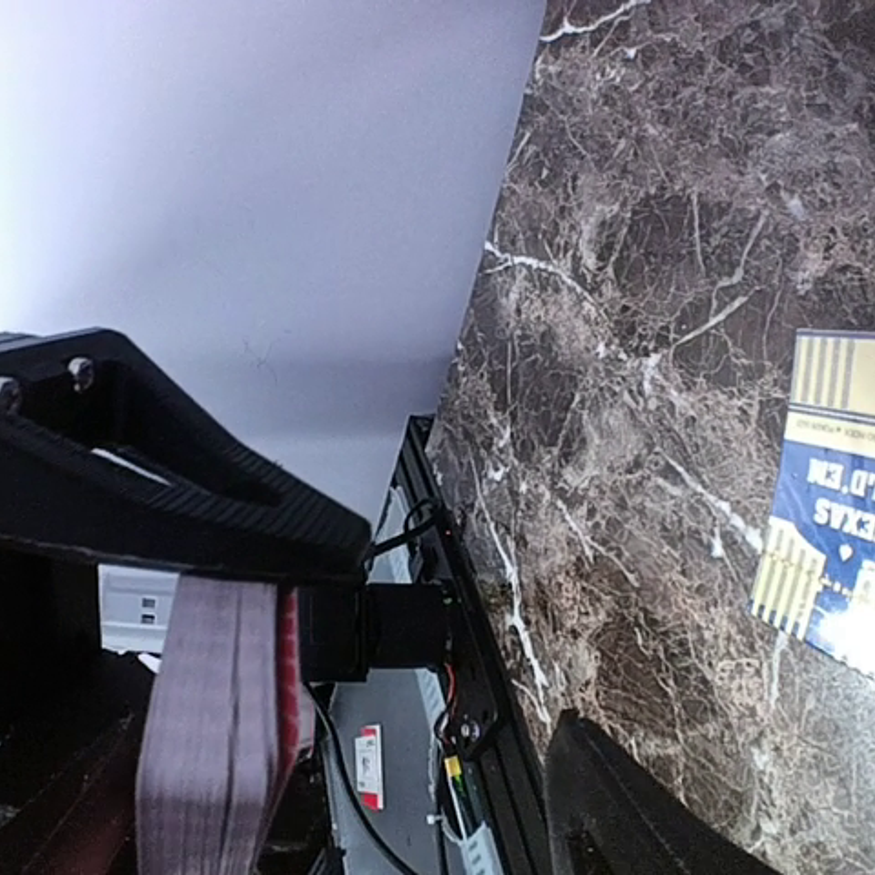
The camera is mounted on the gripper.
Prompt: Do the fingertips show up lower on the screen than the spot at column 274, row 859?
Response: No

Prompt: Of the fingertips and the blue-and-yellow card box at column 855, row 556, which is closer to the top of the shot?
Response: The blue-and-yellow card box at column 855, row 556

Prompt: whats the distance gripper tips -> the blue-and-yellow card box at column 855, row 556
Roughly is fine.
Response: Approximately 14 centimetres

